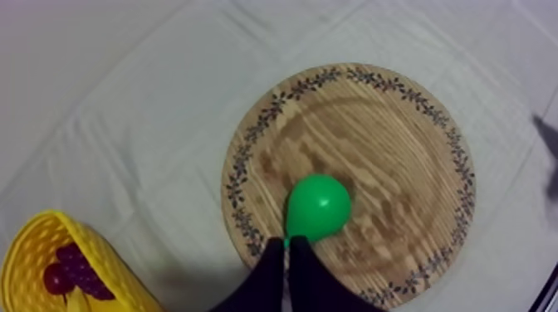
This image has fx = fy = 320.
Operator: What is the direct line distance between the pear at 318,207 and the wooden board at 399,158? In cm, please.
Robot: approx. 14.2 cm
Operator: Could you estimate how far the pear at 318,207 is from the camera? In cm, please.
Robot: approx. 35.2 cm
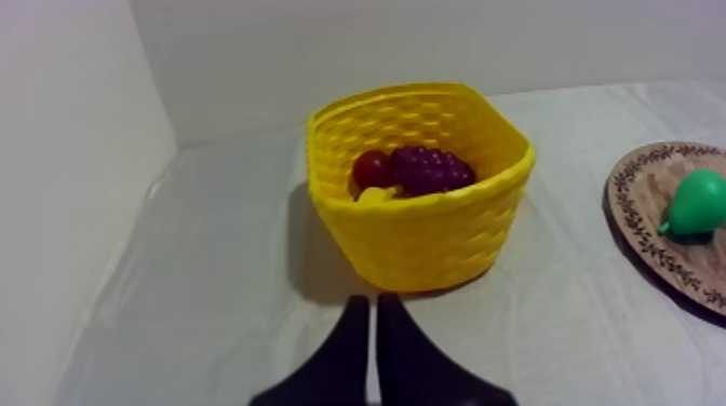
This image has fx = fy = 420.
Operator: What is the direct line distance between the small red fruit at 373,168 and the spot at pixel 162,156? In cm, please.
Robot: approx. 40.6 cm
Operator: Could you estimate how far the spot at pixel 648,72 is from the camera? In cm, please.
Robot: approx. 62.9 cm
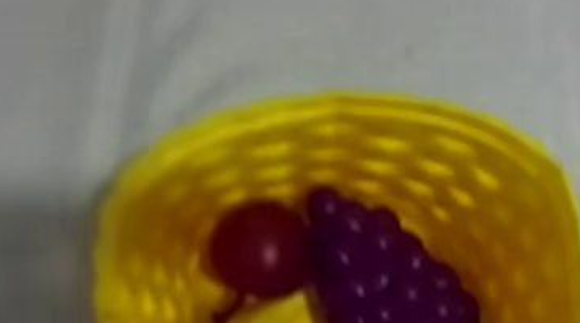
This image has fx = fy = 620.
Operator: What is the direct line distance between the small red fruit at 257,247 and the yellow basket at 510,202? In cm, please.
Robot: approx. 12.0 cm
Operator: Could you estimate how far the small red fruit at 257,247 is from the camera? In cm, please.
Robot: approx. 29.6 cm
